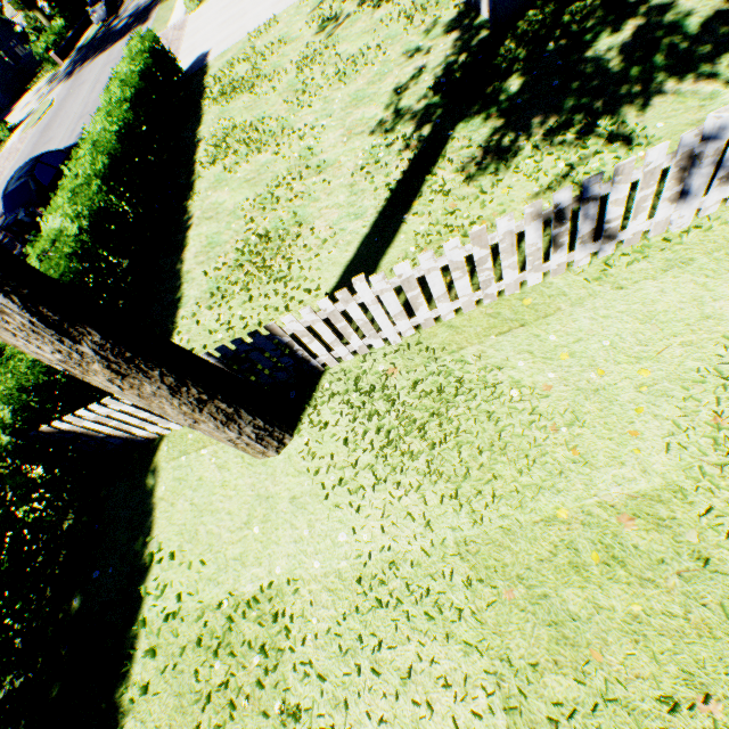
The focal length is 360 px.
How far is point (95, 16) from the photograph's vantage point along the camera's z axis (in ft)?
113

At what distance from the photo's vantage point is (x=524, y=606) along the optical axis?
3.19 metres

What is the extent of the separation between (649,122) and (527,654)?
6569 mm

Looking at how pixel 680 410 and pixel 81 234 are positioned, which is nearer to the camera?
pixel 680 410

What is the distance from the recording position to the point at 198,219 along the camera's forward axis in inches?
352

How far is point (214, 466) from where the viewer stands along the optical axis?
5250 millimetres

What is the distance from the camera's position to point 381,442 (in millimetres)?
4414

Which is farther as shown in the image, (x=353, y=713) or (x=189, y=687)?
(x=189, y=687)

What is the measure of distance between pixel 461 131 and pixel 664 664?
7441 mm

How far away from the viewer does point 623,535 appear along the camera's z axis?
10.3ft

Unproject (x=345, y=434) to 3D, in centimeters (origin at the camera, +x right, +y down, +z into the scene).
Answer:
(-24, 89, 465)

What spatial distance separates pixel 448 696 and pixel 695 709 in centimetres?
176

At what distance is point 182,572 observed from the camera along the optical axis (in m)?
4.67

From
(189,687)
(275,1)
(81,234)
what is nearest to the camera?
(189,687)

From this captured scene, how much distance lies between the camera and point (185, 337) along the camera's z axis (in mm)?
6949

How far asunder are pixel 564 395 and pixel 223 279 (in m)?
6.27

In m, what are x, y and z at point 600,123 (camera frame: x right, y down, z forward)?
(3.45, -3.52, 5.32)

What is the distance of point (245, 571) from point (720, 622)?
14.5 feet

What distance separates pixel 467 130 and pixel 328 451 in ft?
19.7

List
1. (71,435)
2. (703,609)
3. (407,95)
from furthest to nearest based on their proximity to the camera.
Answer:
(407,95)
(71,435)
(703,609)

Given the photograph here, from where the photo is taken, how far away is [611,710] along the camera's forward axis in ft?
8.93

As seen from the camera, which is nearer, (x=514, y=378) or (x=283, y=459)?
(x=514, y=378)

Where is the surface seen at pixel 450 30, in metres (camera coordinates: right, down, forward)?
(1.96, -7.62, 8.30)
